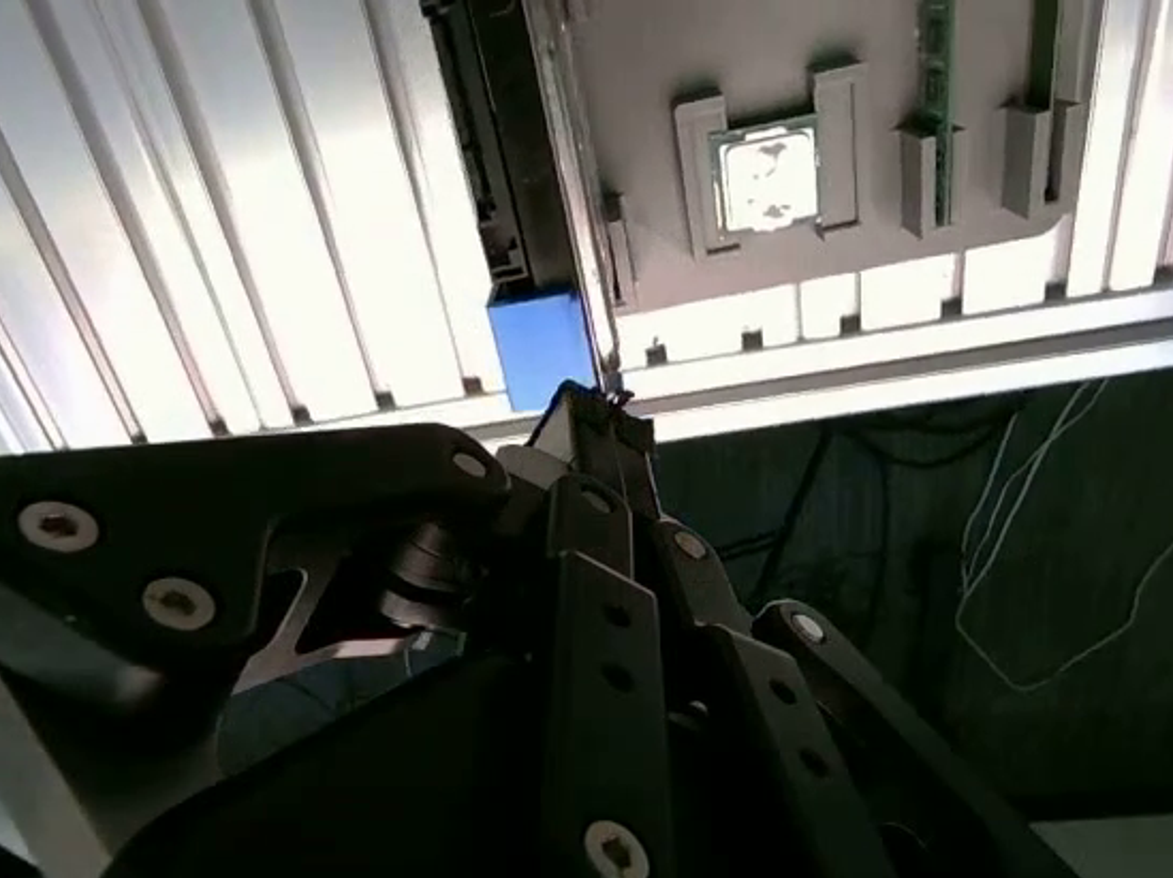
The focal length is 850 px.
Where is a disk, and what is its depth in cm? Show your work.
Pixel: (539, 340)
Opposite edges: (501, 359), (589, 342)
Span in pixels = sqrt((589 - 501)**2 + (359 - 342)**2) = 90 px
Actual span ~ 2.0 cm
Depth = focal length * actual span / span in pixels = 850 * 2.0 / 90 = 18.9 cm
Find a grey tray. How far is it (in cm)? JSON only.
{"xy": [755, 54], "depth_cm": 28.5}
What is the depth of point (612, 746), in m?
0.076
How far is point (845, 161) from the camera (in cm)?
29.3
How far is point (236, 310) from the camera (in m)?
0.349
